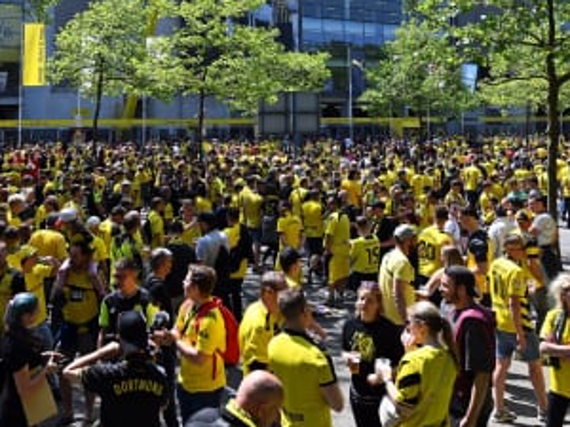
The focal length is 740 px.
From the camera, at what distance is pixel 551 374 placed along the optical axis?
19.7 ft

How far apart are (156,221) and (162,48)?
21550 mm

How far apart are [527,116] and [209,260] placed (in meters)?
62.5

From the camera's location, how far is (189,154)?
29426mm

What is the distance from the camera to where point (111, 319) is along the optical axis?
19.1 ft

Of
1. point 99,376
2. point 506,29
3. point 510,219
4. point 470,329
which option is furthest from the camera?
point 506,29

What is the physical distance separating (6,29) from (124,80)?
98.5 ft

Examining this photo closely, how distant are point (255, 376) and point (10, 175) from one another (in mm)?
15375

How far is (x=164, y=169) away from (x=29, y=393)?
58.5 feet

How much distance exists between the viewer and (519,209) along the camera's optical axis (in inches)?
462

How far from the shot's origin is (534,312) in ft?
29.4

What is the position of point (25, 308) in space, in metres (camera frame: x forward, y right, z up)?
(4.83, -1.75, -0.64)

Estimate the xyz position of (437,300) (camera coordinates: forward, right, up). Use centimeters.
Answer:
(820, 154, -89)

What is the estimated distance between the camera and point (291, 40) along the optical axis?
6380cm

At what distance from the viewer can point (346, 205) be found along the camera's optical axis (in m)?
13.0

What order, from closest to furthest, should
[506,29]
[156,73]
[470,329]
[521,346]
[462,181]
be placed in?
[470,329]
[521,346]
[506,29]
[462,181]
[156,73]

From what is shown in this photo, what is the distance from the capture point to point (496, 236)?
10445 mm

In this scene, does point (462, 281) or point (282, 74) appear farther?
point (282, 74)

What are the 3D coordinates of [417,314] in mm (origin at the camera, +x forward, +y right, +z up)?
(4622, 749, -584)

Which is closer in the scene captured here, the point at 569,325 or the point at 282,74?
the point at 569,325

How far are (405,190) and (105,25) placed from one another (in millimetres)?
21630

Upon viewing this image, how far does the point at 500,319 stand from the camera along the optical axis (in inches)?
305

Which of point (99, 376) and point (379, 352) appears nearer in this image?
point (99, 376)
